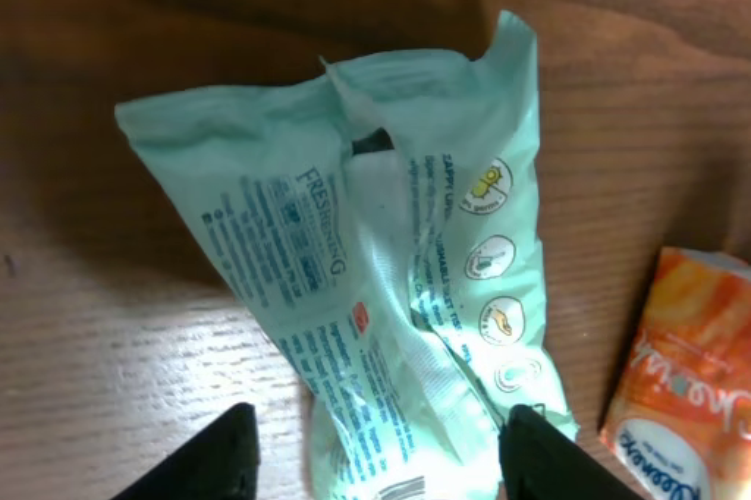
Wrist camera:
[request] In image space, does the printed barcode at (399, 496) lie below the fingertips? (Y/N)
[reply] Y.
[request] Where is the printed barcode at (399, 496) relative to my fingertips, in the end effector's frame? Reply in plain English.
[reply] The fingertips will meet the printed barcode at (399, 496) after a gripper-frame move of 1 cm to the right, 3 cm down and 1 cm forward.
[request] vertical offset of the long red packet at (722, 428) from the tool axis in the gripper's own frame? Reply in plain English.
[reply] The TCP, moving up or down in the gripper frame to center on the long red packet at (722, 428), needs to go 2 cm down.
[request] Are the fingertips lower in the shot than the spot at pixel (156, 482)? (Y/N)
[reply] N.
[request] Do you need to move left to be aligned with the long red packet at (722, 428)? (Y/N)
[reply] N.
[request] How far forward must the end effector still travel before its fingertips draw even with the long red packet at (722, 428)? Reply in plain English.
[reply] The remaining forward travel before the fingers are even with the long red packet at (722, 428) is 2 cm.
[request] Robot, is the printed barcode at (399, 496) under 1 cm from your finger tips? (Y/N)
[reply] N.
